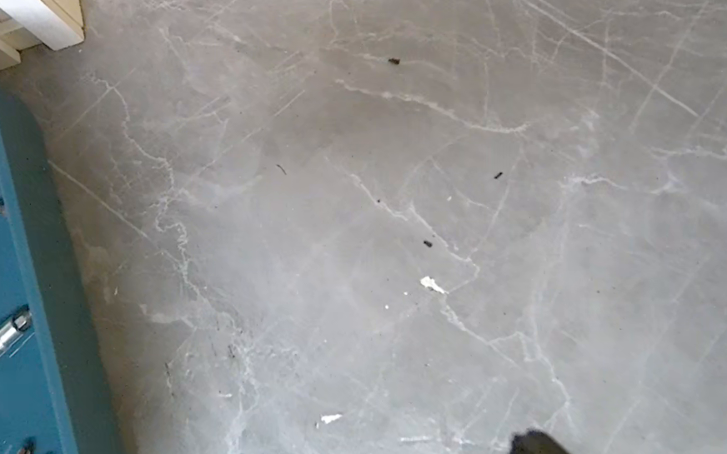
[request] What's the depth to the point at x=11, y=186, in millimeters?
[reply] Around 190 mm.
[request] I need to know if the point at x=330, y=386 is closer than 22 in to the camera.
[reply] Yes.
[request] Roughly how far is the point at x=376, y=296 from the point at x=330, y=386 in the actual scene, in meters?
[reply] Around 0.040 m.
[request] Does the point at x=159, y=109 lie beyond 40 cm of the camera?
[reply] No.
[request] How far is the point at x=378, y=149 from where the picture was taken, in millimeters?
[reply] Around 264 mm.
